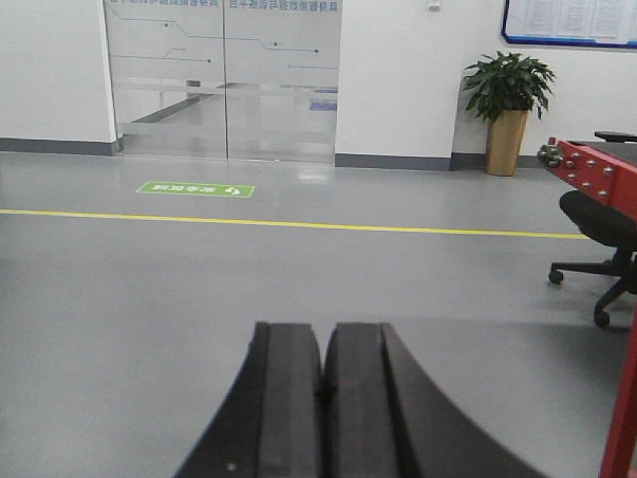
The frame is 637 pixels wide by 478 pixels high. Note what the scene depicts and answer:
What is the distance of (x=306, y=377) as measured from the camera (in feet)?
0.33

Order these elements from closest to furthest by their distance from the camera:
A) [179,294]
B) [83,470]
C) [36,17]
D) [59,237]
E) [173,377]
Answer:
[83,470], [173,377], [179,294], [59,237], [36,17]

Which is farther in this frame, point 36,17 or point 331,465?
point 36,17

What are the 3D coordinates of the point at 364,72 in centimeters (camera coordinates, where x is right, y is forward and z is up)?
(36.7, 403.7, 131.1)

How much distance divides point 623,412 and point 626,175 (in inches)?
19.58

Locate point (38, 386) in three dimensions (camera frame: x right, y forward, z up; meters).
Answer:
(-0.824, 1.570, -0.434)

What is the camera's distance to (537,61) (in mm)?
3933

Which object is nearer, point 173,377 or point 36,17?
point 173,377

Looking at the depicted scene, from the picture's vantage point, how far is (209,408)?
1.49 m

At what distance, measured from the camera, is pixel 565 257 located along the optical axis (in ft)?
8.58

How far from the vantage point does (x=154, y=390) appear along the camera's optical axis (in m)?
1.57

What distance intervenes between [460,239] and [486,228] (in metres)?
0.27

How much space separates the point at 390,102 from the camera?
4.11 meters

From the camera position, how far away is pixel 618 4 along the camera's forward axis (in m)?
4.00

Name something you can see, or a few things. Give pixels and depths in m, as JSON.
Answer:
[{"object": "black office chair", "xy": [598, 230], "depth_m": 1.986}]

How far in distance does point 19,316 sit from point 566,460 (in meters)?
1.84

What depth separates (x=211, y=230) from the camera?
281.0 cm

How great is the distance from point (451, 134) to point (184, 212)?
2.28 m
